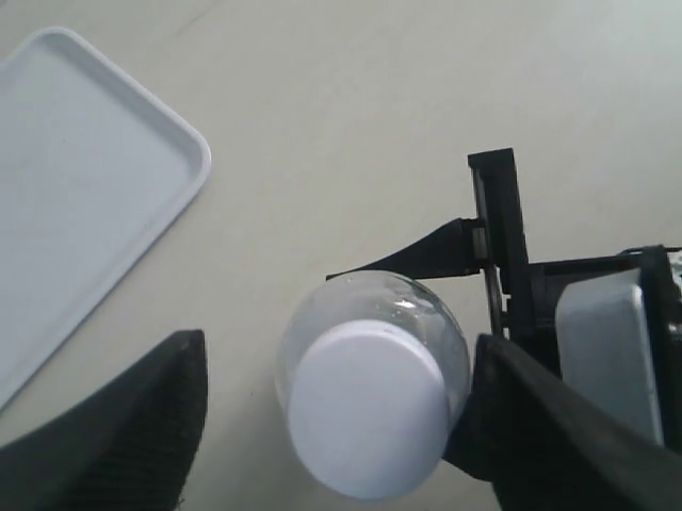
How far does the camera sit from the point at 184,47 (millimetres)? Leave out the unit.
399
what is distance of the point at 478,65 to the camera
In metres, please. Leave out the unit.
0.375
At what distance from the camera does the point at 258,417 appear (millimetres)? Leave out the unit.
333
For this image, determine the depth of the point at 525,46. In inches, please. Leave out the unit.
14.8
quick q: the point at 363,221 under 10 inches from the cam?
No
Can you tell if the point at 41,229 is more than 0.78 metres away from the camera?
No
